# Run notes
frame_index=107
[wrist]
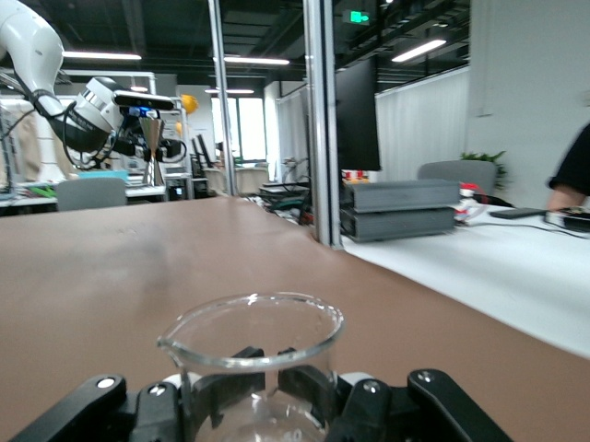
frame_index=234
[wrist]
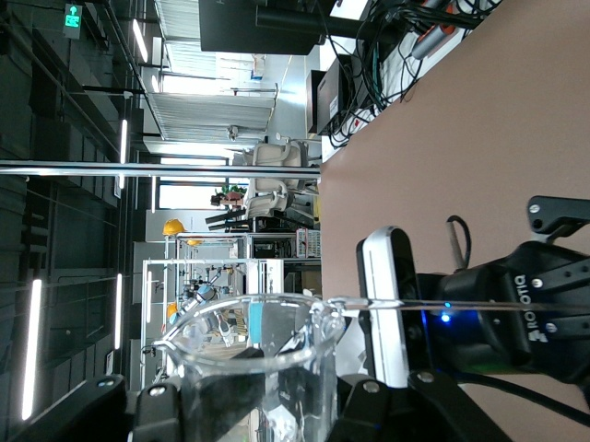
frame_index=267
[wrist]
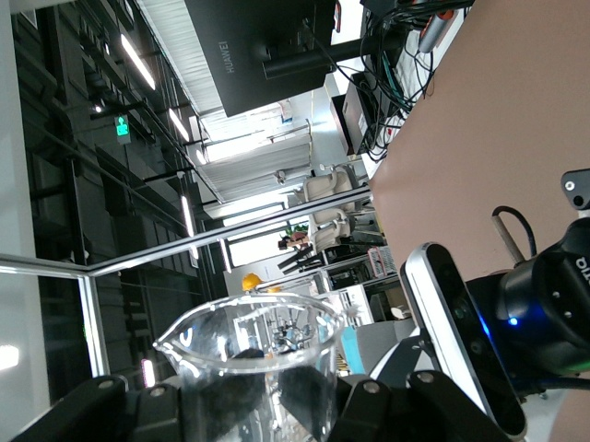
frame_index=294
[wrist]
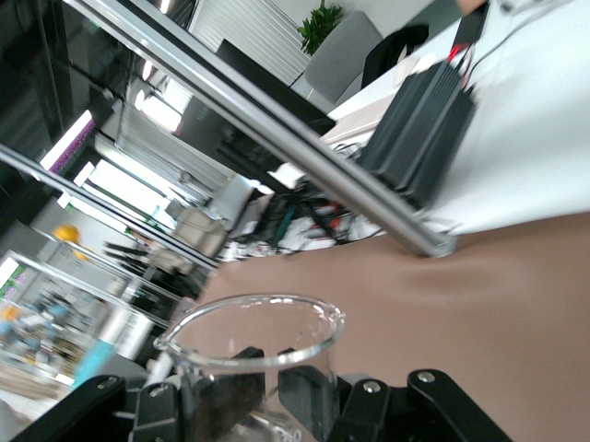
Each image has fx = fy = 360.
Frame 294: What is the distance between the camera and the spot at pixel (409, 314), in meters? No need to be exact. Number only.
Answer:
0.52
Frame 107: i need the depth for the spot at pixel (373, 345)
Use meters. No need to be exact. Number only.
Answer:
0.34
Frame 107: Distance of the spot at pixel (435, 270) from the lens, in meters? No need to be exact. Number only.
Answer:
0.58
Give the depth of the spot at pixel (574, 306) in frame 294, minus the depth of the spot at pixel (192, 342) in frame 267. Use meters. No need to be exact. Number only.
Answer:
0.22
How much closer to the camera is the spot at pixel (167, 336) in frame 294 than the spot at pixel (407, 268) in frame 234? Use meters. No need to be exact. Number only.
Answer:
0.10
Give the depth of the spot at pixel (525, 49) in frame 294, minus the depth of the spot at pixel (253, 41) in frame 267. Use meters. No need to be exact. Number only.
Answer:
-0.16
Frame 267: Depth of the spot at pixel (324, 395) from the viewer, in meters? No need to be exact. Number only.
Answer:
0.11
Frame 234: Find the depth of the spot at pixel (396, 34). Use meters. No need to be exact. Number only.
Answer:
0.81
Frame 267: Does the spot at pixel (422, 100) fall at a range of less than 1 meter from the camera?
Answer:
Yep
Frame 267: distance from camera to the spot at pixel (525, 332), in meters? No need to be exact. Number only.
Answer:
0.17
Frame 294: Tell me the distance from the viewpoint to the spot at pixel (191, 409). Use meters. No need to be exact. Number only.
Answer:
0.10
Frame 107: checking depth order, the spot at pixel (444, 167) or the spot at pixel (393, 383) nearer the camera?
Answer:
spot at pixel (393, 383)
